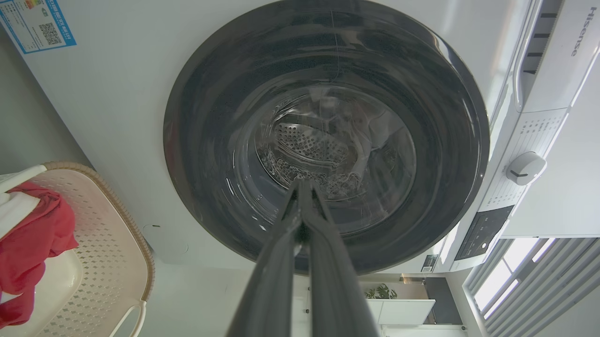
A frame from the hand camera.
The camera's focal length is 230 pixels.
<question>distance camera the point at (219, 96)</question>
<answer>33.4 centimetres</answer>
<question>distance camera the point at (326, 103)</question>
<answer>36.6 centimetres</answer>
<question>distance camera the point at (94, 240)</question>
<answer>41.7 centimetres</answer>
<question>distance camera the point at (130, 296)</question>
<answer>41.3 centimetres</answer>
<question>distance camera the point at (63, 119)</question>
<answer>38.9 centimetres</answer>
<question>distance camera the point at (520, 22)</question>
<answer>25.4 centimetres</answer>
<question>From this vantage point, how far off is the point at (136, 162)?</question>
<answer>45.2 centimetres</answer>
